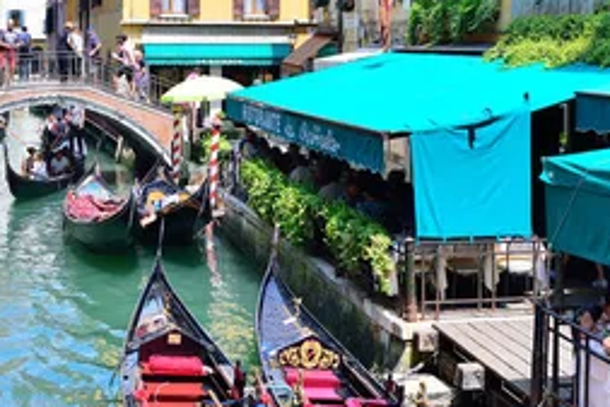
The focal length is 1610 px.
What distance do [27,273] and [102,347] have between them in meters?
4.54

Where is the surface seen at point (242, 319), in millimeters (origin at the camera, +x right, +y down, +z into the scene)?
(-618, 1140, 15799)

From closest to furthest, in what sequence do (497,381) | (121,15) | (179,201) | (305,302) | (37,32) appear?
(497,381), (305,302), (179,201), (121,15), (37,32)

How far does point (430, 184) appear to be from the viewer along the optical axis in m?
11.3

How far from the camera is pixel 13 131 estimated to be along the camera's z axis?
136ft

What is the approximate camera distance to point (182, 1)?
29.1m

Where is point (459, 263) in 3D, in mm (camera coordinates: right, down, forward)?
(1113, 437, 11641)

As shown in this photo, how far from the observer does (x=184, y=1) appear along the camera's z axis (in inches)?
1145

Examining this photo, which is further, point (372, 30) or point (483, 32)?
point (372, 30)

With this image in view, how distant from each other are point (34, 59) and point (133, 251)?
636cm

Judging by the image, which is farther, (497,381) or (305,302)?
(305,302)

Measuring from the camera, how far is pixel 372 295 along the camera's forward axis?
12.2 m

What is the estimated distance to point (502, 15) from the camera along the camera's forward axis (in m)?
15.9

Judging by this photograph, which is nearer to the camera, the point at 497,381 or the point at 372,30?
the point at 497,381

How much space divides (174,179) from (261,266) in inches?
224

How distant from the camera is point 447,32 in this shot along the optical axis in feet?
56.5

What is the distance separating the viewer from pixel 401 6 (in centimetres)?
1980

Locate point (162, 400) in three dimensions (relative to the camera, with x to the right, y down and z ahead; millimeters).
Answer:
(-904, 1256, 10143)

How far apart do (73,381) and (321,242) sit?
3133mm

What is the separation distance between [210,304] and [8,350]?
10.1ft

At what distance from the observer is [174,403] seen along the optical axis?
10122mm

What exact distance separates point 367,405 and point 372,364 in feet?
8.35

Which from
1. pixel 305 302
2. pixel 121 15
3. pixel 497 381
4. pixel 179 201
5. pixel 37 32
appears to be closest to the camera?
pixel 497 381
